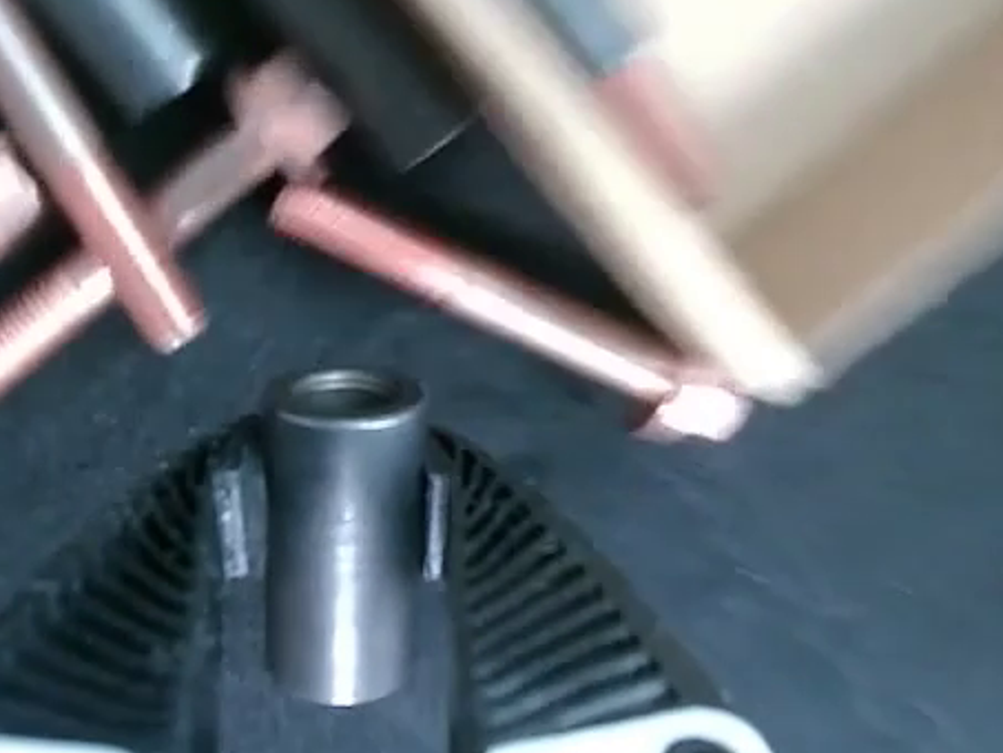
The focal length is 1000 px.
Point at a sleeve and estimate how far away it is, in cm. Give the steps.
Location: (344, 530)
Endpoints: (347, 370), (347, 705)
Size in the image = 705 - 370 = 335 px
Real size ≈ 4.1 cm
Depth = focal length * real size / size in the image = 1000 * 4.1 / 335 = 12.2 cm
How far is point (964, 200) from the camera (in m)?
0.151
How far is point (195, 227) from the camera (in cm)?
15.5
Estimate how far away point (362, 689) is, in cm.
12.4
